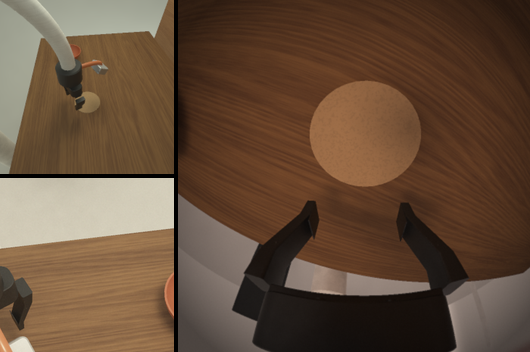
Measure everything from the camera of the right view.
is the coaster at (365, 133) more distant from the lens than the surface at (236, 206)
Reply YES or NO.
NO

From the camera, how far is the surface at (214, 150)? Report lengths in cm.
Approximately 15.1 centimetres.

Please compute the straight-line distance between the coaster at (365, 133) and the surface at (214, 150). Report lengths in cm.
About 18.6 centimetres apart.

depth from camera for the surface at (487, 213)
Report lengths in cm.
I'd estimate 19.6 centimetres.

I want to know how far the surface at (246, 86) is from the camera. Report lengths in cm.
Roughly 11.7 centimetres from the viewpoint.

Estimate depth: the surface at (214, 230). Report lengths in cm.
It's about 137.3 centimetres away.

Compute the depth of the surface at (463, 242) in camera coordinates. Report lengths in cm.
It's roughly 23.2 centimetres from the lens.

Work out how far the surface at (245, 109) is from the camera's viewpoint. Report lengths in cm.
Looks like 12.9 centimetres.

